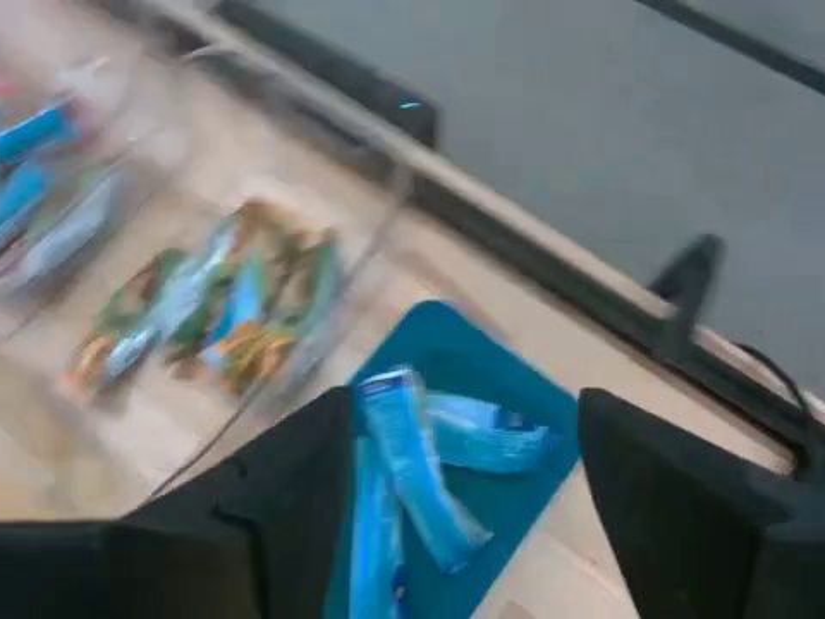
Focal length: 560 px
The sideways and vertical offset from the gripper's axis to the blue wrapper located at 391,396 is 0.02 m left and 0.11 m down.
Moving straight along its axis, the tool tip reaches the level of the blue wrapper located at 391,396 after 0.20 m.
